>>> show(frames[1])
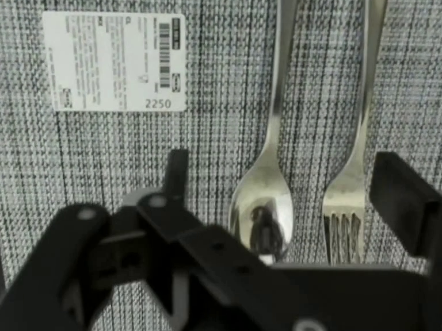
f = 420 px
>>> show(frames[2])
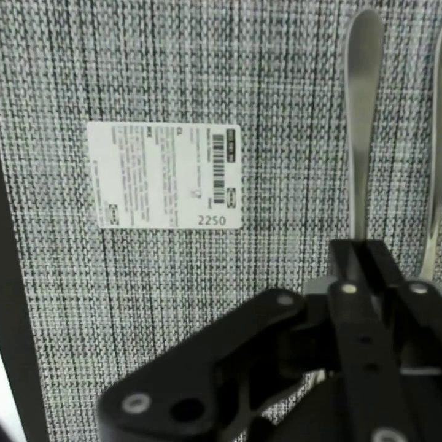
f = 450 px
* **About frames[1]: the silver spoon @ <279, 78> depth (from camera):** 194 millimetres
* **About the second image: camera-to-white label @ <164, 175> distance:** 186 millimetres
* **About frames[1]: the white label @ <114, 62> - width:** 61 millimetres
